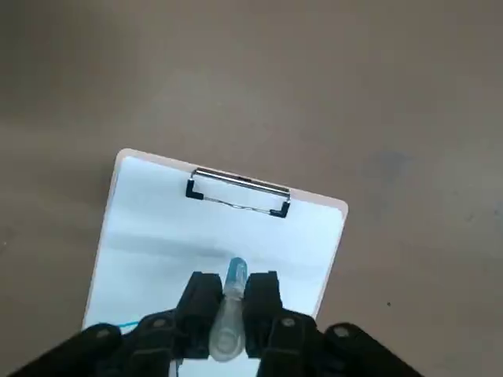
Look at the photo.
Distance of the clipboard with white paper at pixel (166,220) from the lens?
271 millimeters

